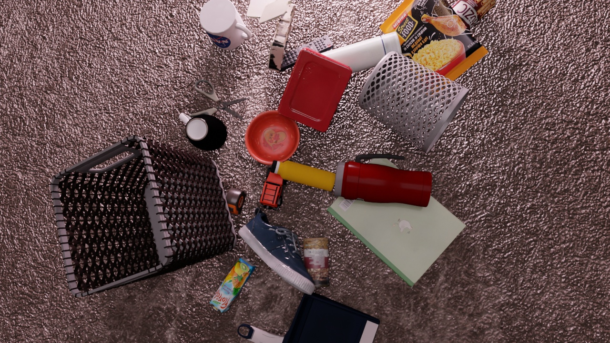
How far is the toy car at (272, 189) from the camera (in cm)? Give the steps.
Endpoints: (277, 173), (268, 208)
Physical size: about 8.4 cm
Size in the image = sqrt((277 - 268)^2 + (208 - 173)^2) = 36 px
Focal length: about 440 px
Depth = focal length * physical size / size in the image = 440 * 8.4 / 36 = 102.7 cm
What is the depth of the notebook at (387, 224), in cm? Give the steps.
Endpoints: (357, 156), (451, 242)
Physical size: about 28.5 cm
Size in the image = sqrt((451 - 357)^2 + (242 - 156)^2) = 127 px
Depth = focal length * physical size / size in the image = 440 * 28.5 / 127 = 98.7 cm
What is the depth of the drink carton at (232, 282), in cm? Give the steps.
Endpoints: (247, 262), (216, 309)
Physical size: about 12.8 cm
Size in the image = sqrt((247 - 216)^2 + (309 - 262)^2) = 56 px
Depth = focal length * physical size / size in the image = 440 * 12.8 / 56 = 100.6 cm
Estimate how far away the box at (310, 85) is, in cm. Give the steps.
Endpoints: (329, 57), (300, 123)
Physical size: about 15.9 cm
Size in the image = sqrt((329 - 300)^2 + (123 - 57)^2) = 72 px
Depth = focal length * physical size / size in the image = 440 * 15.9 / 72 = 97.2 cm
